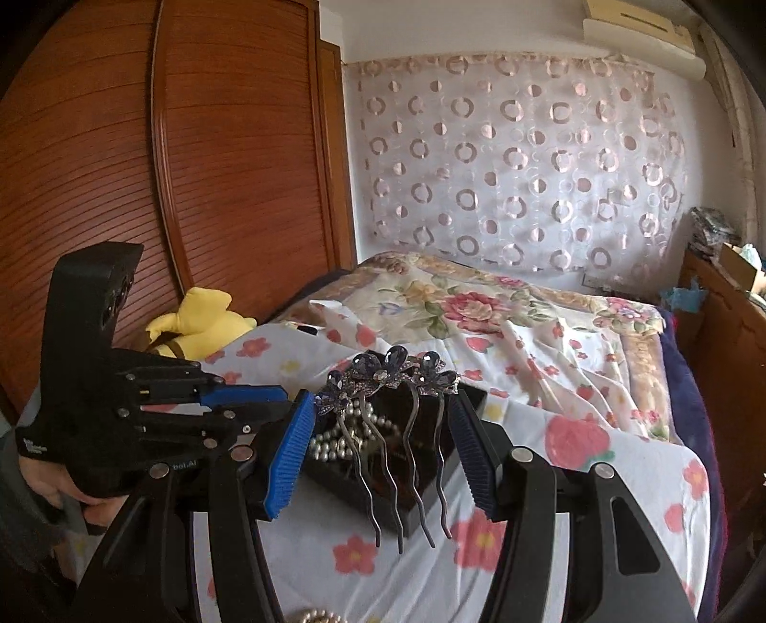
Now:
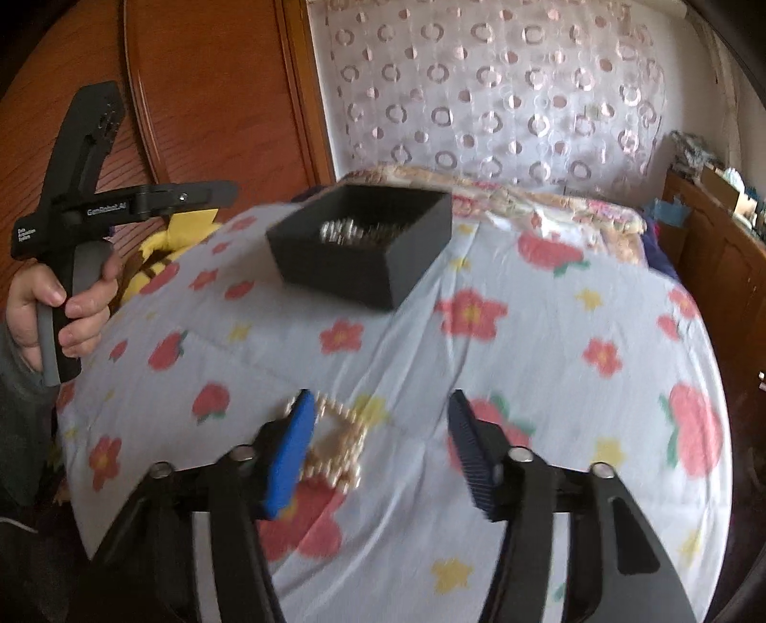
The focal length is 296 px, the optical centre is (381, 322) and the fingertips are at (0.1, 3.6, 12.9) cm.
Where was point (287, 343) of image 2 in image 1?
[301, 551]
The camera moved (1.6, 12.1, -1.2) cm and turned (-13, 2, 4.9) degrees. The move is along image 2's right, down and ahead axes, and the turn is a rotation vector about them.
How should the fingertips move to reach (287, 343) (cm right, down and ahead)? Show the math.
Match in image 1: (301, 551)
Lens distortion: too large to triangulate
Estimated depth ≈ 21.4 cm
Right of the camera ≈ -7.1 cm
Down from the camera ≈ 1.5 cm
Offset = (right, down, depth) − fingertips = (-7.1, 1.5, 21.4) − (0.1, 3.6, 12.9) = (-7.2, -2.1, 8.5) cm
Between the fingers? no
